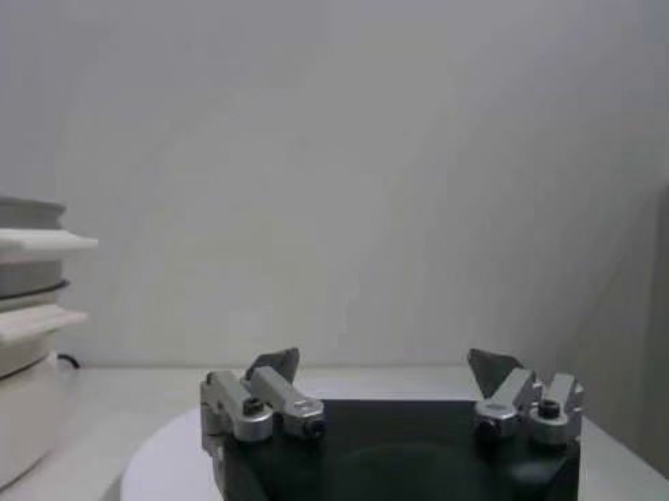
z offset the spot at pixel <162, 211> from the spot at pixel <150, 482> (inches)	14.4
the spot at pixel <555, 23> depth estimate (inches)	26.0
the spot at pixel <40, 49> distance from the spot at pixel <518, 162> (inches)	28.1
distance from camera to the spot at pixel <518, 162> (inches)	26.5
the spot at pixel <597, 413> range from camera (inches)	27.6
